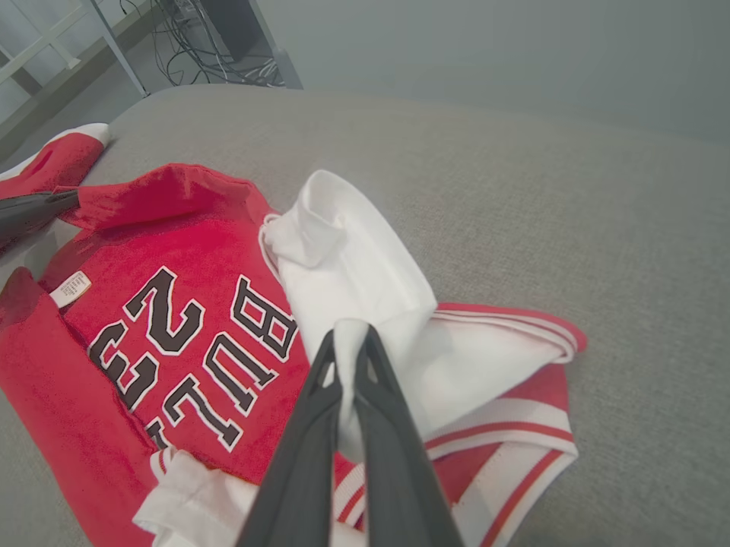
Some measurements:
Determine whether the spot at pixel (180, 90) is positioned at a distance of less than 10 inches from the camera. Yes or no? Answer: No.
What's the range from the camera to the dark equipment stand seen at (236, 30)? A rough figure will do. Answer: 48 inches.
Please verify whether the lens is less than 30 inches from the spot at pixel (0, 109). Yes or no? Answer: No.
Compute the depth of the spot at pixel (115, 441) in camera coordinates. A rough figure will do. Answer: 8 inches.
